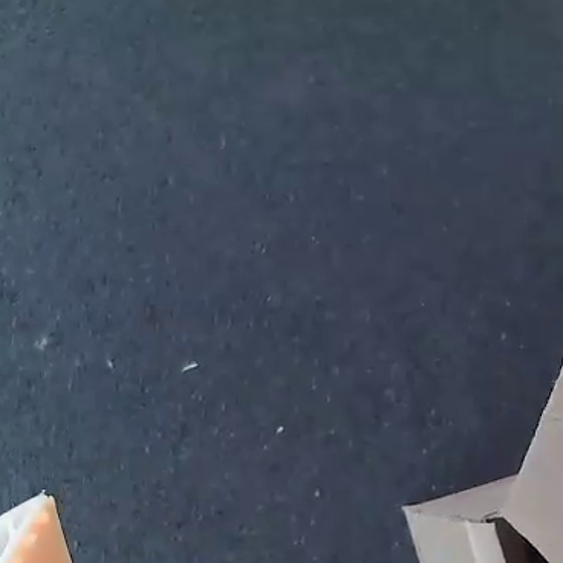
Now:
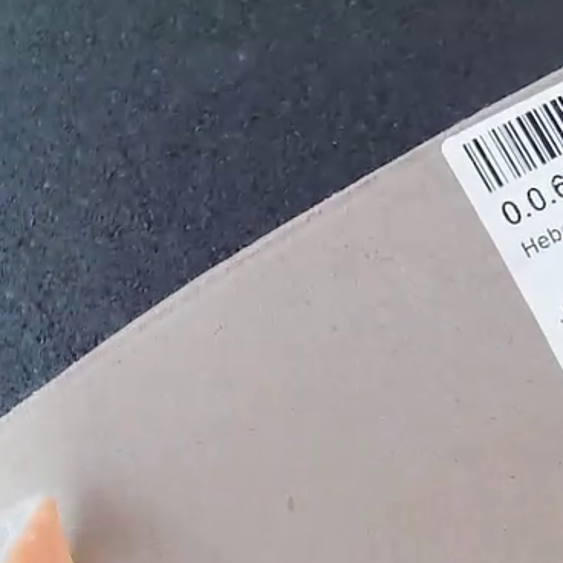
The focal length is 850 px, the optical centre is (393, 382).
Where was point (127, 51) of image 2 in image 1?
[533, 213]
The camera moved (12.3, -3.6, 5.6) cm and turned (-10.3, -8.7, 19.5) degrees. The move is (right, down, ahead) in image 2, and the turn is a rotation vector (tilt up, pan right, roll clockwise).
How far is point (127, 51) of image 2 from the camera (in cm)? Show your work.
In image 1: (533, 213)
Lens distortion: too large to triangulate
Depth ≈ 19.0 cm
